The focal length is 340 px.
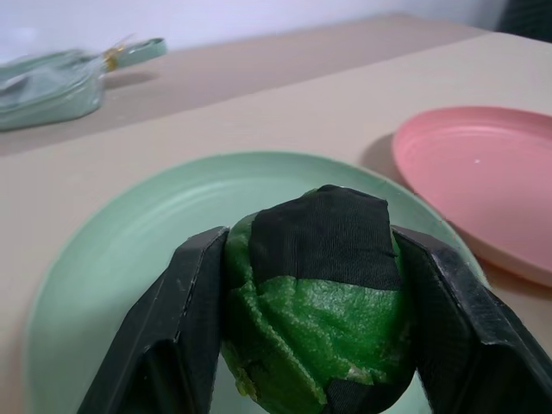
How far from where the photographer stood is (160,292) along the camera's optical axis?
6.6 cm

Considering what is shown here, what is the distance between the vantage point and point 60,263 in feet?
0.53

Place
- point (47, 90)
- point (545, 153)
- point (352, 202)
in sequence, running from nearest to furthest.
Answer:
point (352, 202), point (545, 153), point (47, 90)

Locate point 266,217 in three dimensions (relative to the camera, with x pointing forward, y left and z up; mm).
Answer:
(89, 2, -2)

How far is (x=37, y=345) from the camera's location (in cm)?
13.1

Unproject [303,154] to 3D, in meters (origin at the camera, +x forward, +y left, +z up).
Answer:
(0.227, -0.018, 0.036)

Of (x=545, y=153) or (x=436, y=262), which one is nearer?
(x=436, y=262)

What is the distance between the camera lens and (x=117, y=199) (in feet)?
0.64

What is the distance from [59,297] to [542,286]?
23.6cm

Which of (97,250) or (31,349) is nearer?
(31,349)

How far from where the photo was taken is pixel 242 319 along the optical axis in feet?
0.24

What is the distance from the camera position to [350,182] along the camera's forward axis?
0.21 meters

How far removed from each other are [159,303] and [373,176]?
173 mm

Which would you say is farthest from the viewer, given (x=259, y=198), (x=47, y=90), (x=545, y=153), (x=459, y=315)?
(x=47, y=90)

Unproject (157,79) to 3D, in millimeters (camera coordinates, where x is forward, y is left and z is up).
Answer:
(411, 145, 157)

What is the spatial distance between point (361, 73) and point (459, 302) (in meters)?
0.42

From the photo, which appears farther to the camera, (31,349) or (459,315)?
(31,349)

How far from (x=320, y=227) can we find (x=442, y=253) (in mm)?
28

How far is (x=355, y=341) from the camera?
0.225ft

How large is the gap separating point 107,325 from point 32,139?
0.23 metres

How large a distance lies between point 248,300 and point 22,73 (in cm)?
43.8

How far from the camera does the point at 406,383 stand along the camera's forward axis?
0.07m

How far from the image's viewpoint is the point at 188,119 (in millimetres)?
326
